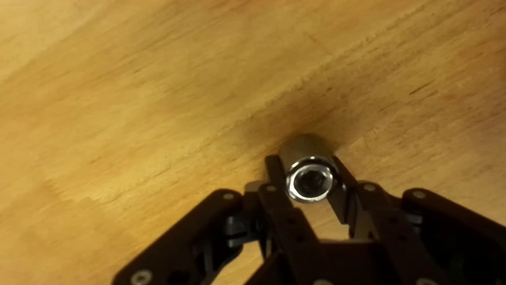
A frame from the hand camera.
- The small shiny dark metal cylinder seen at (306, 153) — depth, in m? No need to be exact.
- 0.15m.
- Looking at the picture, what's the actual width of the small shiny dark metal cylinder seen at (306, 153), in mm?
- 24mm.
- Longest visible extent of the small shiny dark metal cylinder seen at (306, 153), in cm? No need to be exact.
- 4cm.
